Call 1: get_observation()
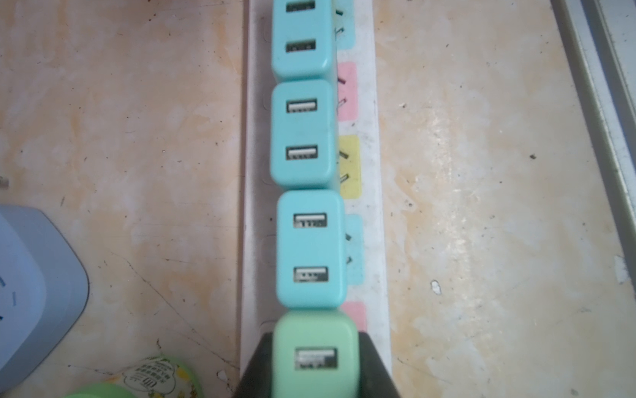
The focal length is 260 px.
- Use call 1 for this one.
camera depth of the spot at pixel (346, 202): 5 in
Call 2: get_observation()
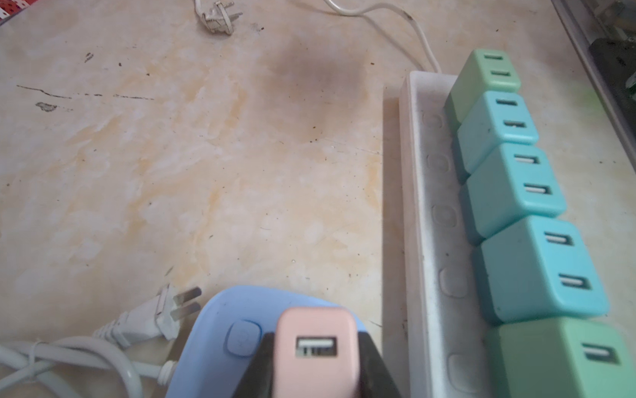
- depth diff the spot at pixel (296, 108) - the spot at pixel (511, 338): 6 in
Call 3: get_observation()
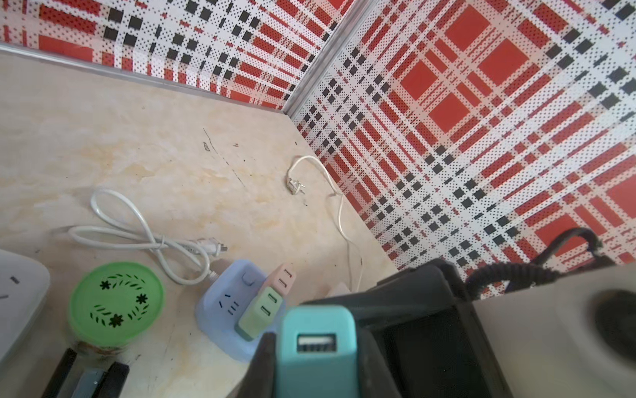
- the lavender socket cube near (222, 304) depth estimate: 12 in
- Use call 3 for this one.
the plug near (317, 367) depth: 3 in
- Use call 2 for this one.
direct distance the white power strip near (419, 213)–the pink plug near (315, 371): 5 in
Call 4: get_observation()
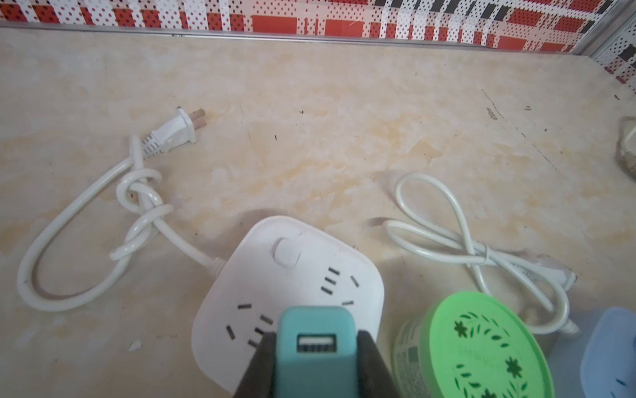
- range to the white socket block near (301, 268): 6 in
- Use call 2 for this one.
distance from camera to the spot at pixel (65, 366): 6 in
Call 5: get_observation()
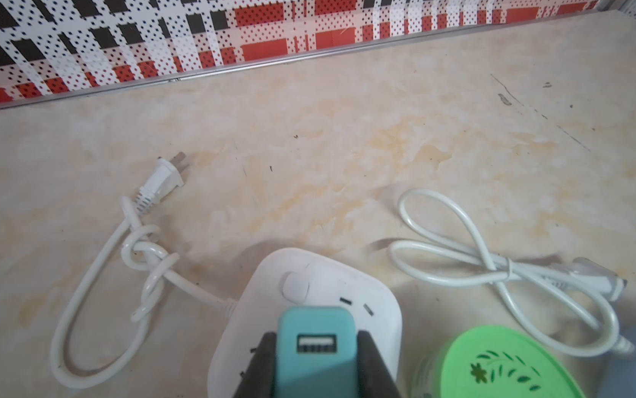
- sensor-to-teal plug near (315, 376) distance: 3 in
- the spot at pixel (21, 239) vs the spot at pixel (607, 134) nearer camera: the spot at pixel (21, 239)
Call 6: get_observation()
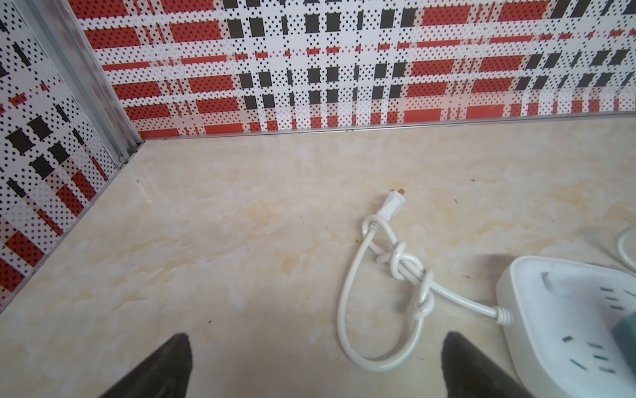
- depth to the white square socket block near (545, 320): 7 in
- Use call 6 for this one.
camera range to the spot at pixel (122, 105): 17 in
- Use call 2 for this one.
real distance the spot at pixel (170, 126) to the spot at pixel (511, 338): 11 in
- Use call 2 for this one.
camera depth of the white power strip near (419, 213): 7 in
